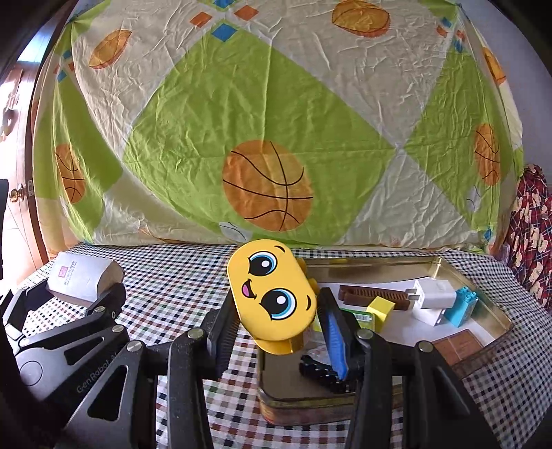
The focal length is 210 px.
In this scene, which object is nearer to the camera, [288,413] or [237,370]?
[288,413]

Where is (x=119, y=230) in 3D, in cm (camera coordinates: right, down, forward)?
(-37.4, -1.8, 39.6)

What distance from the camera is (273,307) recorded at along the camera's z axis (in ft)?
0.316

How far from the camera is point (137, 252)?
39.9cm

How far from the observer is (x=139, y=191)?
0.377 metres

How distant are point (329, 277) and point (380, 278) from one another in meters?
0.085

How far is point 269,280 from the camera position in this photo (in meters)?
0.106

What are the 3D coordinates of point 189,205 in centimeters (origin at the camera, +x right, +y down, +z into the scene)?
(-16.9, -6.1, 37.7)

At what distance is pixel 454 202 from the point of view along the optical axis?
35.1 cm

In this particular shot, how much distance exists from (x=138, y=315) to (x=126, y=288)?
8.2 centimetres

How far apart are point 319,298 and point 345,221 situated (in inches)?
11.63

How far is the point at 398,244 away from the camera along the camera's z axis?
39.8cm

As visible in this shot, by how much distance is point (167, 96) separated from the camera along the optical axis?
283mm

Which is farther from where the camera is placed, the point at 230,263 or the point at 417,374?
the point at 230,263

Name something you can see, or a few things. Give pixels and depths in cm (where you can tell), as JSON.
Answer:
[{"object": "basketball-print quilt", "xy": [262, 137], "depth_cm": 32.0}, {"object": "gold tin tray", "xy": [380, 259], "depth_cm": 28.7}, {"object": "brown ridged bar", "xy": [372, 297]}, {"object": "white plug", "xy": [433, 297], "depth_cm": 18.3}, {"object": "cyan brick", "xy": [461, 305]}]

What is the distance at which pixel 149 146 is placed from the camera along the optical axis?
1.044 feet

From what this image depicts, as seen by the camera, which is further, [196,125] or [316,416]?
[196,125]

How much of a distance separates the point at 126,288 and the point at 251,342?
0.752 feet
